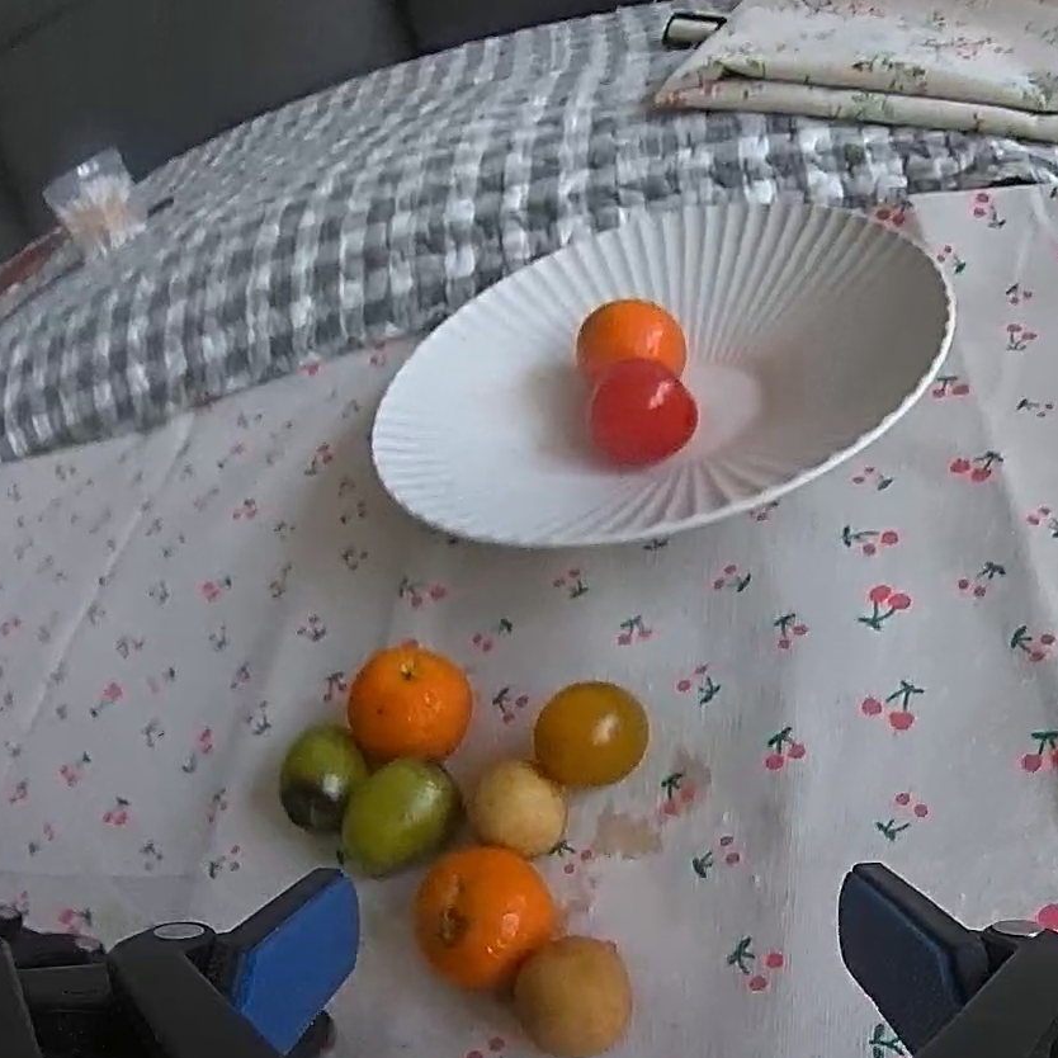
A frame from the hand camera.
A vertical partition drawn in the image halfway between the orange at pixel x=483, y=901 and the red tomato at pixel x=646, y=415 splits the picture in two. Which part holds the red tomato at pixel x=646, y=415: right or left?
Right
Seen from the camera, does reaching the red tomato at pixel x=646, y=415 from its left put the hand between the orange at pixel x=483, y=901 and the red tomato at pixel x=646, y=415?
Yes
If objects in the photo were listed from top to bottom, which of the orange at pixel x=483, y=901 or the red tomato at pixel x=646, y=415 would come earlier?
The red tomato
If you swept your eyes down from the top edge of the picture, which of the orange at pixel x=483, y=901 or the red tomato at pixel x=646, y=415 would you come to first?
The red tomato
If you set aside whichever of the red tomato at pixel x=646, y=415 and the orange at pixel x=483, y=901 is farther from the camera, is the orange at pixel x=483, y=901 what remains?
Yes
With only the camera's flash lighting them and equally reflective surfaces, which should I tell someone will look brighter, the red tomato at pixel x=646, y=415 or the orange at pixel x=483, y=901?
The orange
